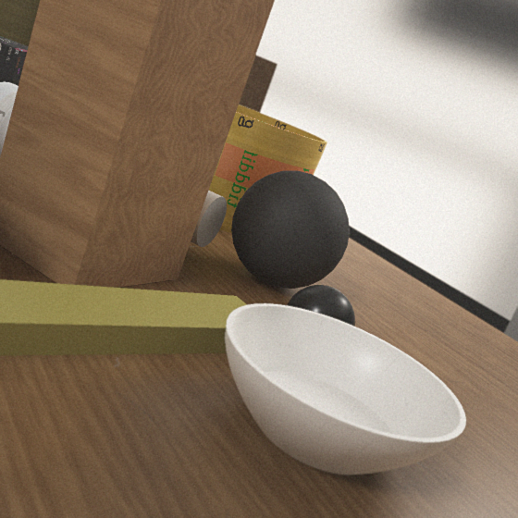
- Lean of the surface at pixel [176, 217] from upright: 0°
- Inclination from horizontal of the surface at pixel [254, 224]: 90°
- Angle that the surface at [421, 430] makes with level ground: 53°
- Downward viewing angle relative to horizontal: 15°
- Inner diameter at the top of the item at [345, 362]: 8.1 cm
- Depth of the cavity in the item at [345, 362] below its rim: 2.1 cm
